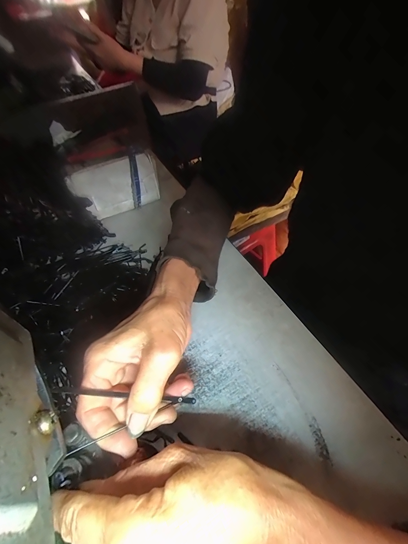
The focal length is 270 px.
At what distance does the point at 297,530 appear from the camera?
13.0 cm

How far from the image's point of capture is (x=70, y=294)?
0.308 meters

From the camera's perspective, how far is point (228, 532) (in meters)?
0.124

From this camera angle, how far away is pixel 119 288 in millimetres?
331

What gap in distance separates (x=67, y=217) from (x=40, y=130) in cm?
22.2

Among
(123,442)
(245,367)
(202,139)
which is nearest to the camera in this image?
(123,442)

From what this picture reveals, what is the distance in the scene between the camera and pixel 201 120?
913 millimetres

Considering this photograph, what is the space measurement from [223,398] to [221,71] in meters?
1.048

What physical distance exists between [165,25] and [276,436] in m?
1.033

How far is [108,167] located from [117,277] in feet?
0.525

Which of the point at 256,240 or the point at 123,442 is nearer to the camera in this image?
the point at 123,442

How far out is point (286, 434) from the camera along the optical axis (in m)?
0.228

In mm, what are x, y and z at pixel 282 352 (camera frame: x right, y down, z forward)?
(78, 81, 272)

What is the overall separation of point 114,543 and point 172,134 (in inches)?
35.59

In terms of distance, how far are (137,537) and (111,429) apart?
7.9 centimetres

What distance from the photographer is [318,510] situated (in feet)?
0.443

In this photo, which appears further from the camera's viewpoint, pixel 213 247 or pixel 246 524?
pixel 213 247

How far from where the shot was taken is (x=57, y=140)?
446 mm

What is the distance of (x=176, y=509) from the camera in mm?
123

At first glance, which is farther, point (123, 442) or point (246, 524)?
point (123, 442)

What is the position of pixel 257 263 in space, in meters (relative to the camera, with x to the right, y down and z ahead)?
(0.242, -0.038, 1.235)

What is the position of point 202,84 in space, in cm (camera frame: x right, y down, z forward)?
(-0.6, -59.7, 86.1)

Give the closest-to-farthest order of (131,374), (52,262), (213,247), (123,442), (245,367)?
(123,442), (131,374), (245,367), (213,247), (52,262)
